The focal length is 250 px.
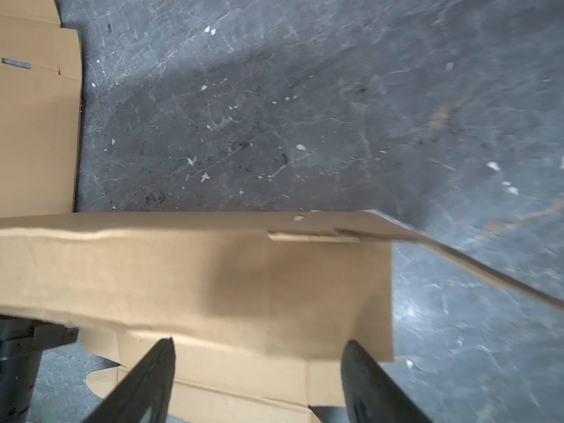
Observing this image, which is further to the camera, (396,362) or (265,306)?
(396,362)

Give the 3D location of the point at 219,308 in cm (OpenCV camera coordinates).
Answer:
(-2.7, 3.8, 10.4)

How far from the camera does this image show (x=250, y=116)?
0.845 feet

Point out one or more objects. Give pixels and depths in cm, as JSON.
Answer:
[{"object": "wall", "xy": [187, 279], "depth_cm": 10.7}]

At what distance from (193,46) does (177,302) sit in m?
0.258

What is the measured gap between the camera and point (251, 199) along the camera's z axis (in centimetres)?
27.0

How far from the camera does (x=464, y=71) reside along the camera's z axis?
0.221 m

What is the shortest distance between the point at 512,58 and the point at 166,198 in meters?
0.343

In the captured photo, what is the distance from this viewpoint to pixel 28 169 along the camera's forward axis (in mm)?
325

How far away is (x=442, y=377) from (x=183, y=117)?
36.5cm

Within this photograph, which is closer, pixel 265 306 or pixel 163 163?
pixel 265 306

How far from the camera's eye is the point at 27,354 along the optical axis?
212 mm

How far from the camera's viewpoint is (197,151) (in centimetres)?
27.4

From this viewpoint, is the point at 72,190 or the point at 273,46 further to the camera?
the point at 72,190

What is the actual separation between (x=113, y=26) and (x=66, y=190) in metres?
0.207

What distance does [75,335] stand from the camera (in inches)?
9.35

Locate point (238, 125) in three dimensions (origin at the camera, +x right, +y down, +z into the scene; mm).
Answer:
(-48, -86, 261)

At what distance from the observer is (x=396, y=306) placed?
257 mm
